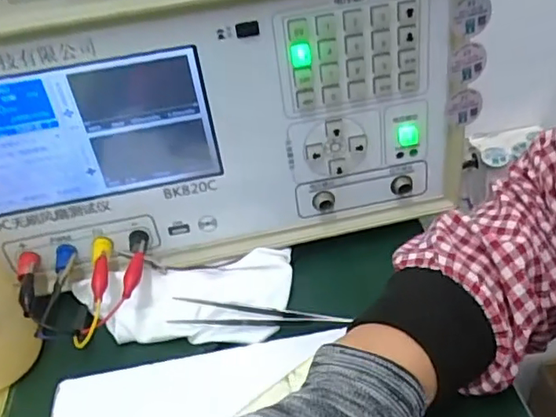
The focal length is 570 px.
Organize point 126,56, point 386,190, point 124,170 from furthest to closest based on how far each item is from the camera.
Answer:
point 386,190 > point 124,170 > point 126,56

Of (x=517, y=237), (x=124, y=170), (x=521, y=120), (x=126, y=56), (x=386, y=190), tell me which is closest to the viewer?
(x=517, y=237)

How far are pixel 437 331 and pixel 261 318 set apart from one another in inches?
4.88

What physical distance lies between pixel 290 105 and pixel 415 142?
9.3 centimetres

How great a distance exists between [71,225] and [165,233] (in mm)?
62

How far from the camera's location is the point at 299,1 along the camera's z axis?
0.333 metres

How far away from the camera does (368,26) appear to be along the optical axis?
1.139 feet

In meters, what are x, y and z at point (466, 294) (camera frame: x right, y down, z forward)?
(0.098, 0.045, 0.294)

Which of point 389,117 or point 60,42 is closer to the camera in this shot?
point 60,42

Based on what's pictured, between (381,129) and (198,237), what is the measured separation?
0.150 m

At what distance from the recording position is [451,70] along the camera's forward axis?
0.365 m

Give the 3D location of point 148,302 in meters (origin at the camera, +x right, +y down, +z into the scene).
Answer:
(-0.087, 0.063, 0.390)

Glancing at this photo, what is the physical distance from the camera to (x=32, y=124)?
0.354 metres

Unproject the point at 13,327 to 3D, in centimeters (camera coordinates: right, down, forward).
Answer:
(-16.1, 7.3, 35.8)

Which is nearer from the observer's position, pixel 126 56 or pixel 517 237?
pixel 517 237

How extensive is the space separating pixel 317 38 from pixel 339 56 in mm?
19

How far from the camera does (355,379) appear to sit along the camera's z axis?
25.5cm

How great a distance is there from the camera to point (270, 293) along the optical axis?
0.394 metres

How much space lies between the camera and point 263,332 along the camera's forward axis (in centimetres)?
37.0

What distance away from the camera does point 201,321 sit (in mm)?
378

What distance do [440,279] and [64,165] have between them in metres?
0.241

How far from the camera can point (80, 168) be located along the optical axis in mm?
375

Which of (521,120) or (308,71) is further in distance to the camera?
(521,120)
